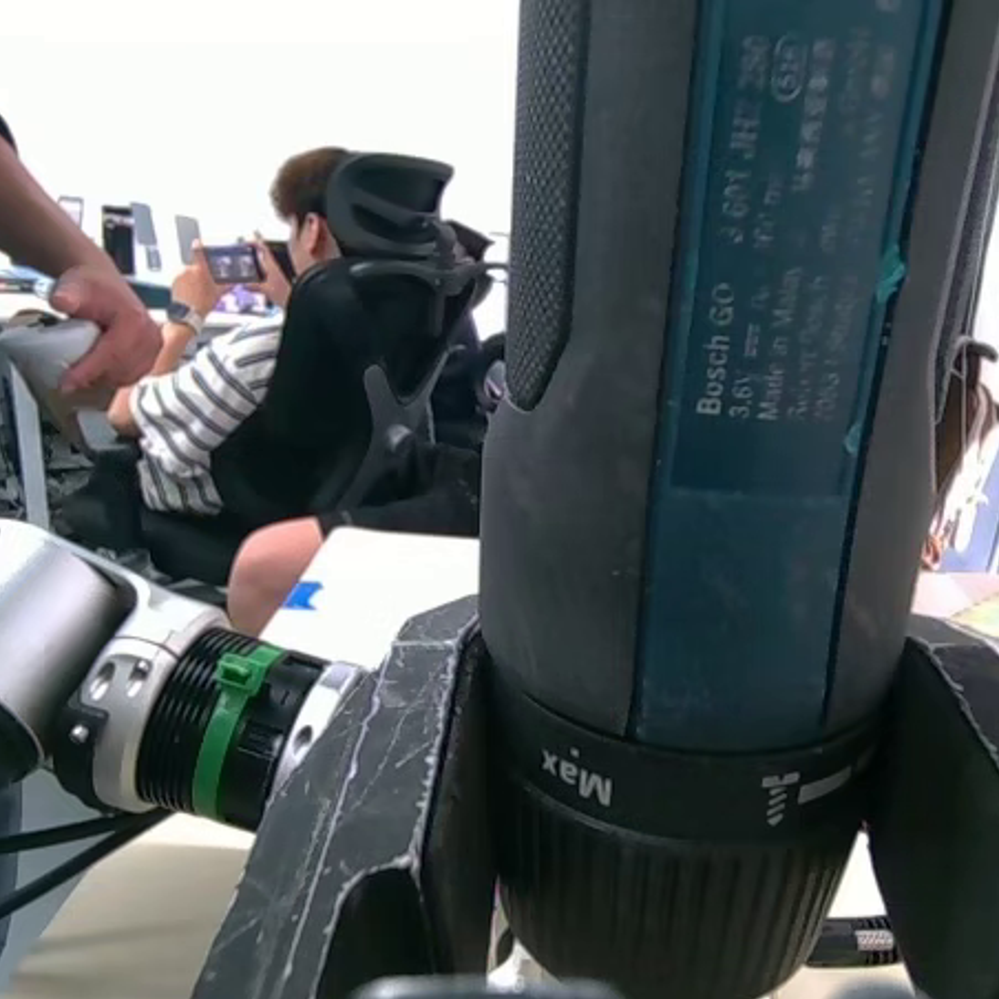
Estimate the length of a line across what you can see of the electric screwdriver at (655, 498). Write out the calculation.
True size ≈ 3.5 cm
Edge pixels: (485, 484), (927, 521)
Size in pixels = √((927 - 485)² + (521 - 484)²) = 444 px
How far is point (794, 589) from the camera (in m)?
0.064
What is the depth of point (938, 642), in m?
0.076
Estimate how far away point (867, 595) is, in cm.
6.7
